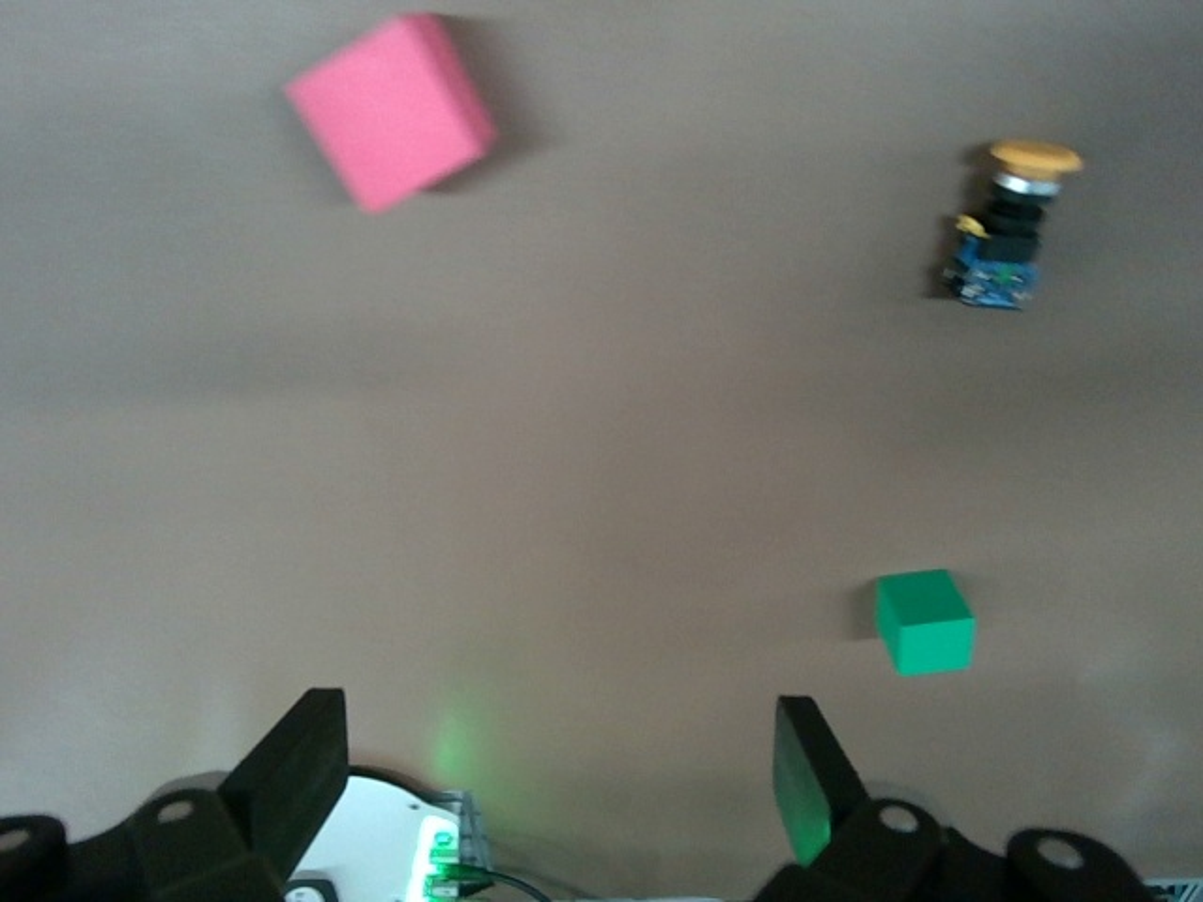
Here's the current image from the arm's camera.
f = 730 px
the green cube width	6.3 cm.
